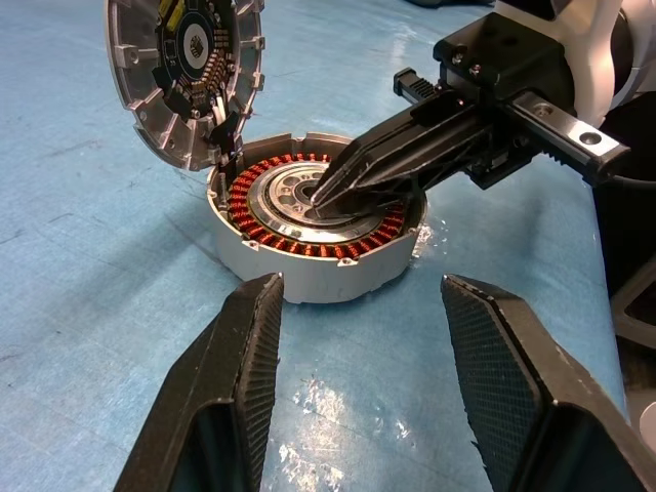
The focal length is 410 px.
Between the surface at 416,116 and the surface at 415,251, which is further from where the shot was taken? surface at 415,251
Give me the range from the camera to the surface at 566,295. In cm, please. A rough figure will do. Digits only. 20
camera distance: the surface at 16,190 less than the surface at 214,289? Return a boolean. false
How much distance separates the camera from the surface at 57,69? In cm, please. A rough figure will do. Digits only. 31
